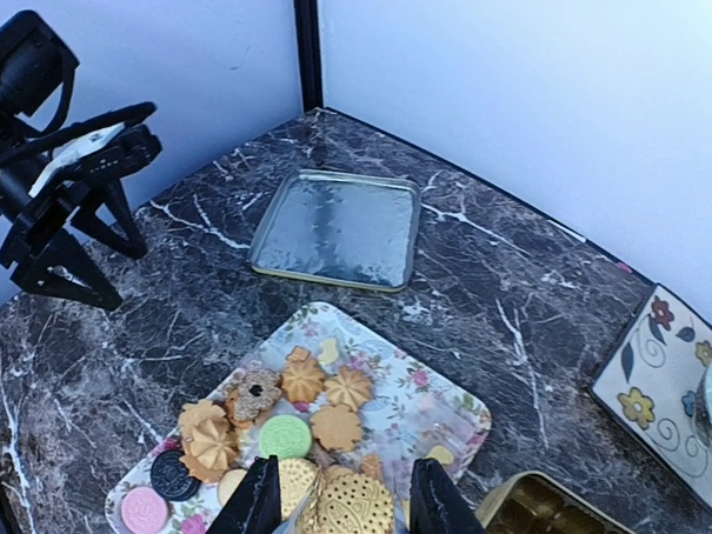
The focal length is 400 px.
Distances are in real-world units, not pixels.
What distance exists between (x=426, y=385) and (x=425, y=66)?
0.445 meters

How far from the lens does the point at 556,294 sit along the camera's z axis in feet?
1.393

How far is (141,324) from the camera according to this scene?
0.397 m

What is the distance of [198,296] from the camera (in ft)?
1.387

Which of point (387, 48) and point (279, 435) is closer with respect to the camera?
point (279, 435)

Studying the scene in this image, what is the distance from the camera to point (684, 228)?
15.28 inches

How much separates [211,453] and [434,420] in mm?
185

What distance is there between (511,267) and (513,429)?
197 millimetres

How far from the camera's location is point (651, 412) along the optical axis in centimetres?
31.5

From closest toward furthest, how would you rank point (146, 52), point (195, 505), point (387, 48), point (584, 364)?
point (195, 505) < point (584, 364) < point (146, 52) < point (387, 48)

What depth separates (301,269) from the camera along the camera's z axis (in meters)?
0.444

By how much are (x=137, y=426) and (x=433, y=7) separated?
61.2cm

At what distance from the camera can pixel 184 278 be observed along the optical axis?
1.442ft

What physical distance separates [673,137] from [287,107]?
63.2 centimetres

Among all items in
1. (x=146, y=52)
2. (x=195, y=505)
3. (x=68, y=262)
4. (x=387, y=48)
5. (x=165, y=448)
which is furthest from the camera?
(x=387, y=48)

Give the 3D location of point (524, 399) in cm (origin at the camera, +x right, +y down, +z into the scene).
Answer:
(16.0, 12.4, 34.5)

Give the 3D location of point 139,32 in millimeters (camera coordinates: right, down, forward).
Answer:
(-290, -320, 428)

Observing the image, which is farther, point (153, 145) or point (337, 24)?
point (337, 24)

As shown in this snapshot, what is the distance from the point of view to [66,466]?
28.5cm

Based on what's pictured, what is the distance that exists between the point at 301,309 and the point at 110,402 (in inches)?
8.68

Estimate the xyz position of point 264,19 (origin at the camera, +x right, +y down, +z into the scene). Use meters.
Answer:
(-0.148, -0.407, 0.565)

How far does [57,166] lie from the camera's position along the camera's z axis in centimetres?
21.2
